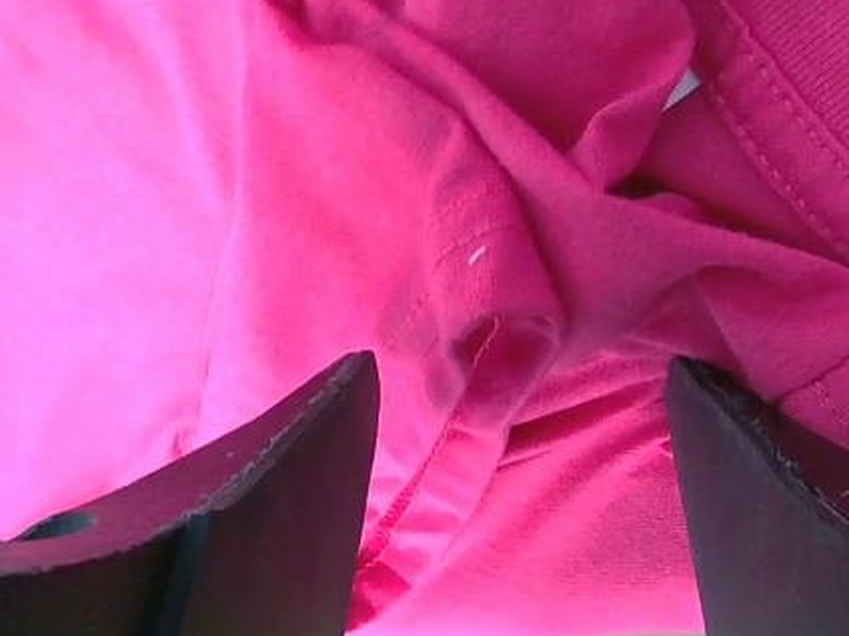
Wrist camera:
How much space is there between your fingertips and the pink fabric at column 275, row 127? Use a full sentence.
Answer: The straight-line distance between the gripper tips and the pink fabric at column 275, row 127 is 62 mm.
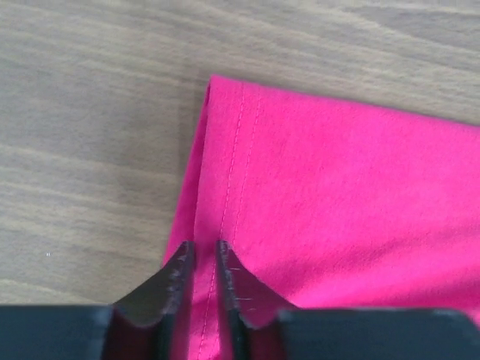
How much space is there between your fingertips and the pink fabric at column 345, row 201? Use a full sentence.
Answer: The straight-line distance between the gripper tips and the pink fabric at column 345, row 201 is 68 mm.
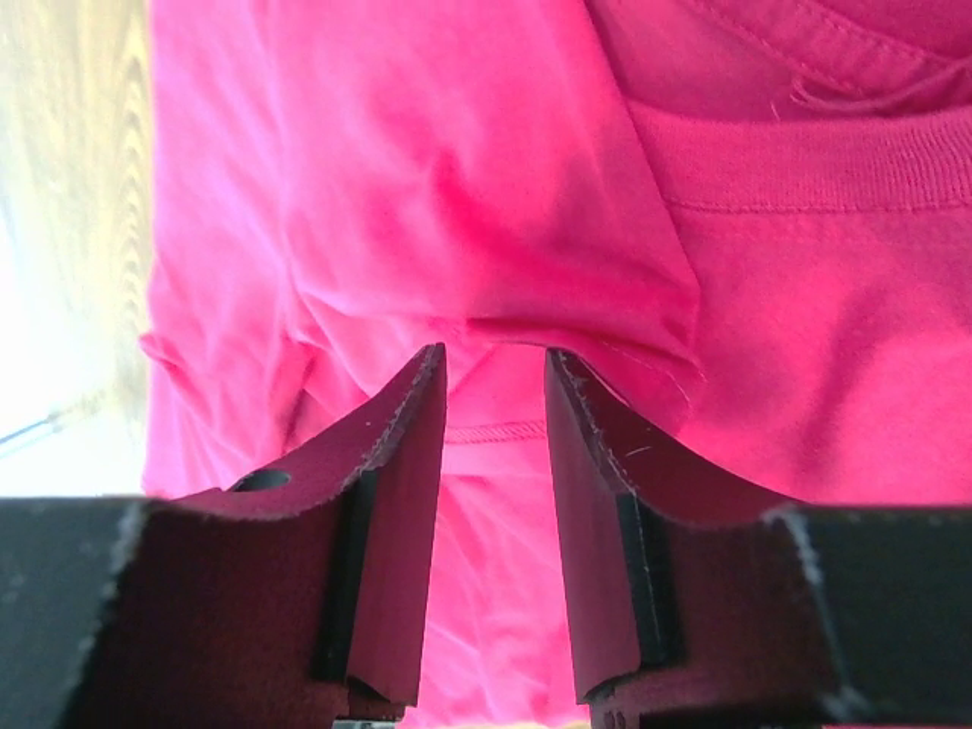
How much space is there between your fingertips and the pink t-shirt at column 706, row 196? Use a full sentence.
Answer: The straight-line distance between the gripper tips and the pink t-shirt at column 706, row 196 is 75 mm.
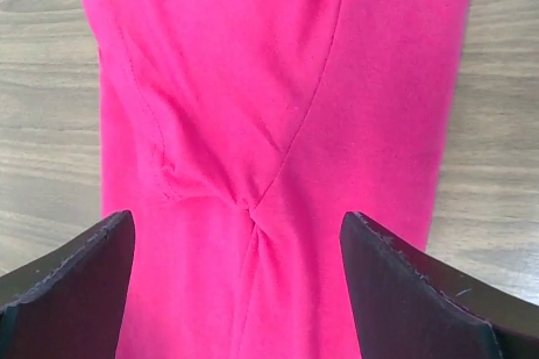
How much space is there between your fingertips and the pink fabric at column 277, row 78? Use a full sentence.
Answer: The straight-line distance between the gripper tips and the pink fabric at column 277, row 78 is 125 mm.
